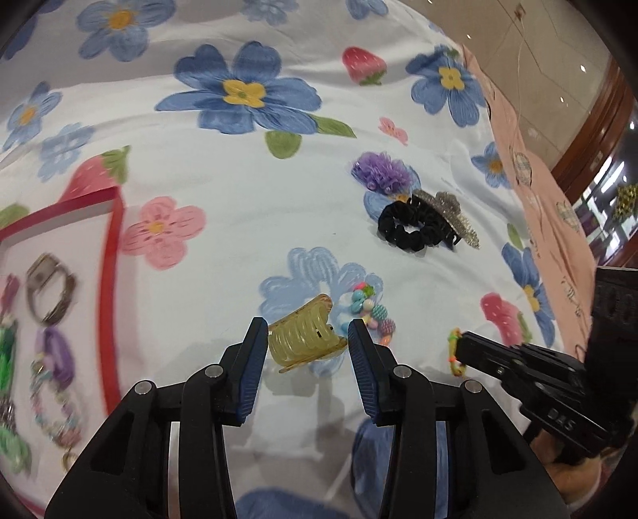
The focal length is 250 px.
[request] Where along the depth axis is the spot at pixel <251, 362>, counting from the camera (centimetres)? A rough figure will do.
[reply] Looks like 9 cm.
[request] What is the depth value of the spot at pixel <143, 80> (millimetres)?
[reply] 259 mm, roughly.
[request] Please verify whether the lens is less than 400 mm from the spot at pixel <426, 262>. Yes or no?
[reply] yes
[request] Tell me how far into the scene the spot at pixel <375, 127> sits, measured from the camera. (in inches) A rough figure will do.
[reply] 17 in.
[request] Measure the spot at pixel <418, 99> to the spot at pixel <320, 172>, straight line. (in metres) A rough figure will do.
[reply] ~0.42 m
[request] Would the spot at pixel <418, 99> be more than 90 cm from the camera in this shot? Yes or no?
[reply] no
